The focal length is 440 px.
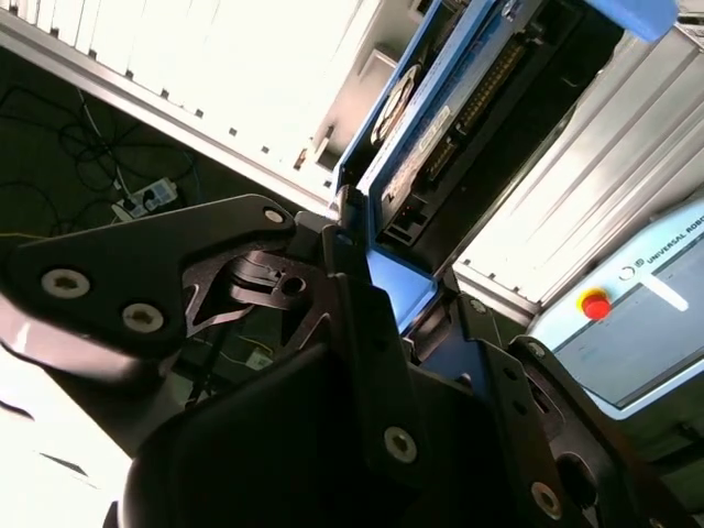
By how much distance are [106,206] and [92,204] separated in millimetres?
45

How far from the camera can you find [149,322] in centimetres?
6.9

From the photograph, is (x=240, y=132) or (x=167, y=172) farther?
(x=167, y=172)

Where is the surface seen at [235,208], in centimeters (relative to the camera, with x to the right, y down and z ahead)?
(-2.8, -1.3, 10.5)

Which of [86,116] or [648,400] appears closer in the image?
[648,400]

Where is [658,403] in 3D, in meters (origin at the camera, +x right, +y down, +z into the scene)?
(1.256, 0.577, 1.755)

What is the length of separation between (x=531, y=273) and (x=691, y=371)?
27.4 centimetres

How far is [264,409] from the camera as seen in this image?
6.8 centimetres

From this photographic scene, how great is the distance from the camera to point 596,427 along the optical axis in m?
0.101

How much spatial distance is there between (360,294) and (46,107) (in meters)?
1.597

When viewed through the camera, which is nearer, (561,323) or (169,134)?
(169,134)

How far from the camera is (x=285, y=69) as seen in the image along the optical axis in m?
0.443

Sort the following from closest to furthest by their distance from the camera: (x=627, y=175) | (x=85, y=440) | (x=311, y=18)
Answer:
(x=85, y=440) → (x=311, y=18) → (x=627, y=175)

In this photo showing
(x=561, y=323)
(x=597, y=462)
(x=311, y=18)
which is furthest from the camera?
(x=561, y=323)

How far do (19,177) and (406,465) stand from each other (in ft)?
5.797

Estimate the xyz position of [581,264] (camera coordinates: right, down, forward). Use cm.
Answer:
(28.7, 0.3, 53.8)

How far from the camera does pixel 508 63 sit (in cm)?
11.3

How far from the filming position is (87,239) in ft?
0.248

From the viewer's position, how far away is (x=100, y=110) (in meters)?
1.303

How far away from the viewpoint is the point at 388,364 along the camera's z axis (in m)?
0.081

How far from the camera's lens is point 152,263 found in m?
0.078

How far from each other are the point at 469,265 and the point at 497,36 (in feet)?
1.483

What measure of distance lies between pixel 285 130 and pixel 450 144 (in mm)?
381
